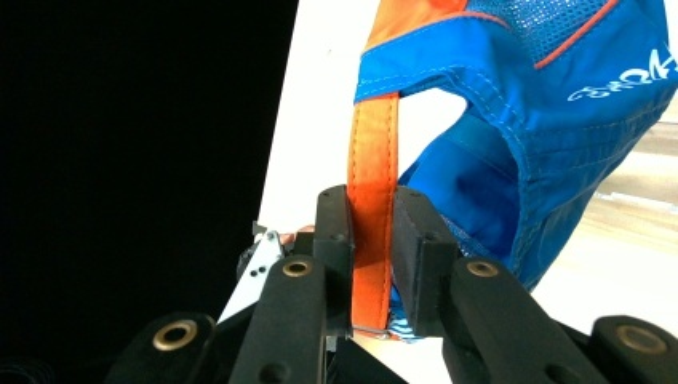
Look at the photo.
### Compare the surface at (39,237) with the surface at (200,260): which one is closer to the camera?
surface at (39,237)

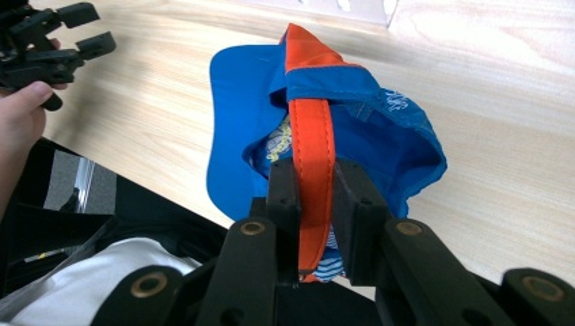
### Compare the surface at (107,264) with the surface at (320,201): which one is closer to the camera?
surface at (320,201)

